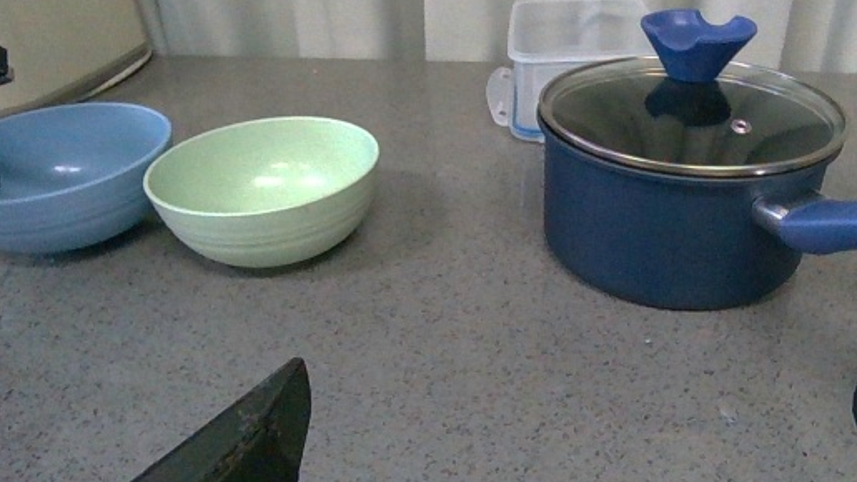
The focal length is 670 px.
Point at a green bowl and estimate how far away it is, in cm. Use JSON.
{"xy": [268, 191], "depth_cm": 44.9}
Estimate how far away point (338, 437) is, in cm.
28.5
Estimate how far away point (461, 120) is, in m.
0.597
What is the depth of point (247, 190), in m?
0.442
